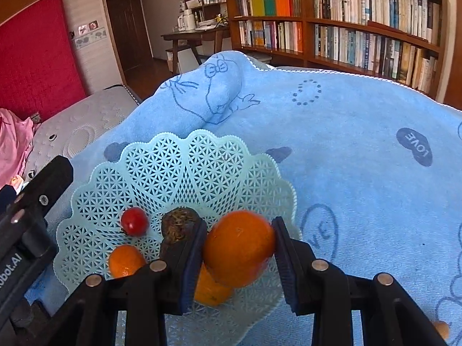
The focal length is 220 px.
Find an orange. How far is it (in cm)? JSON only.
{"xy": [240, 245], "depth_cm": 9.8}
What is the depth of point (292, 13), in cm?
120.7
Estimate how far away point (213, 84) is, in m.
0.323
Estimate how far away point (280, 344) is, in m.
0.125
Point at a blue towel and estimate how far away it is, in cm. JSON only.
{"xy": [410, 186], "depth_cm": 20.5}
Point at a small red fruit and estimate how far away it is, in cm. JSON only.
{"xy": [133, 219], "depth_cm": 19.6}
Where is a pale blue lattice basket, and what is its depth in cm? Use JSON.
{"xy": [203, 172], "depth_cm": 23.7}
